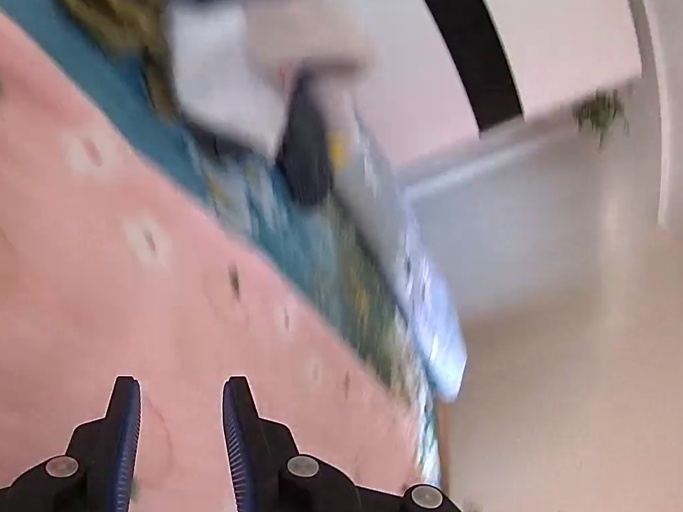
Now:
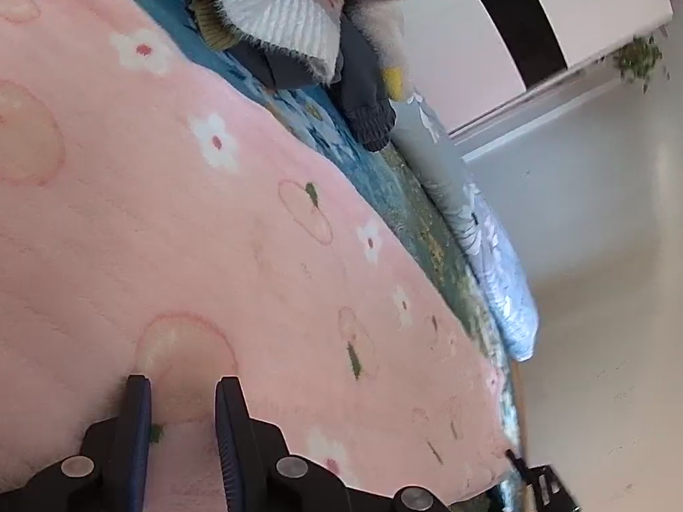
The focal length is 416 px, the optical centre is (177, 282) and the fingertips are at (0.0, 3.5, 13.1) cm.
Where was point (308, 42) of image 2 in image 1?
[253, 120]
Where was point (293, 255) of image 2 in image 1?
[210, 340]
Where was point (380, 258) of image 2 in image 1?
[295, 330]
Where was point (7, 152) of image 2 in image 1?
out of view
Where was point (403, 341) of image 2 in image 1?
[312, 404]
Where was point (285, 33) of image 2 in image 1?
[231, 114]
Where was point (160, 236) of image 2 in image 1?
[95, 340]
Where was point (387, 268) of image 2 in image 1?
[301, 339]
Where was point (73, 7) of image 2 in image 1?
[28, 107]
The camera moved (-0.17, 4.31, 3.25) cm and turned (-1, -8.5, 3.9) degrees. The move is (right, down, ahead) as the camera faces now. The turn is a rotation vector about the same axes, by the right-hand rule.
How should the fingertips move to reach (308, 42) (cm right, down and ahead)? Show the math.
Match in image 1: (253, 120)
Lens distortion: too large to triangulate
Estimated depth ≈ 26.2 cm
Right of the camera ≈ 9.7 cm
Down from the camera ≈ -17.9 cm
From the fingertips = (right, down, depth) − fingertips = (9.7, -17.9, 26.2) − (0.0, 3.5, 13.1) = (9.7, -21.4, 13.1) cm
Is that point where the fingertips would close? no
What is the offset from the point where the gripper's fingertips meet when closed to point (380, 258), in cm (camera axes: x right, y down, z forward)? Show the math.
Match in image 1: (295, 330)
Lens distortion: too large to triangulate
Estimated depth ≈ 28.2 cm
Right of the camera ≈ 15.1 cm
Down from the camera ≈ -1.8 cm
From the fingertips = (right, down, depth) − fingertips = (15.1, -1.8, 28.2) − (0.0, 3.5, 13.1) = (15.1, -5.3, 15.1) cm
Is that point where the fingertips would close? no
